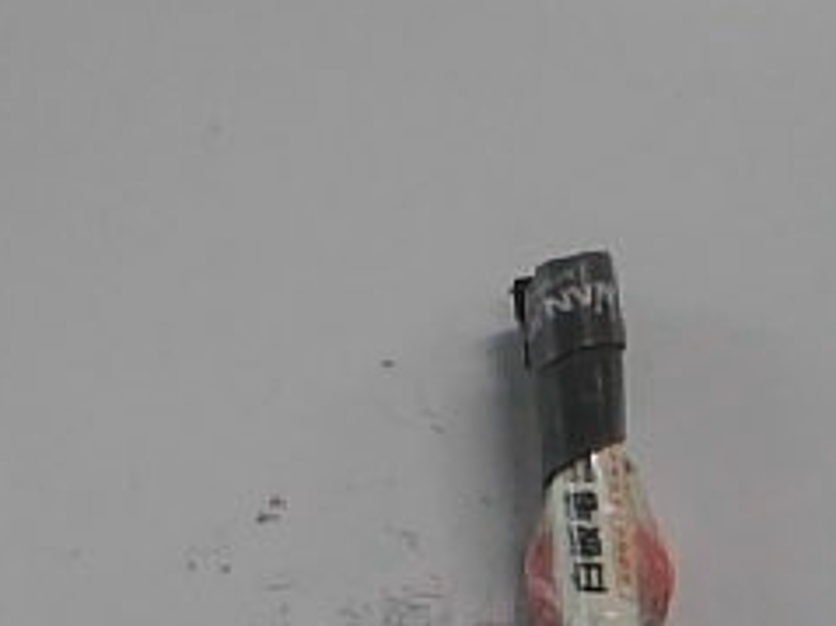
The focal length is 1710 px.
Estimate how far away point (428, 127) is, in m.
0.39
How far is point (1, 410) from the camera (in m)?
0.37
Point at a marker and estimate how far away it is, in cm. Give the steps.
Position in the image: (596, 568)
Edge pixels: (531, 607), (672, 579)
Size in the image = √((672 - 531)² + (607 - 579)²) = 144 px
Real size ≈ 2.9 cm
Distance = focal length · real size / size in the image = 1710 · 2.9 / 144 = 34.4 cm
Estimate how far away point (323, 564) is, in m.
0.36
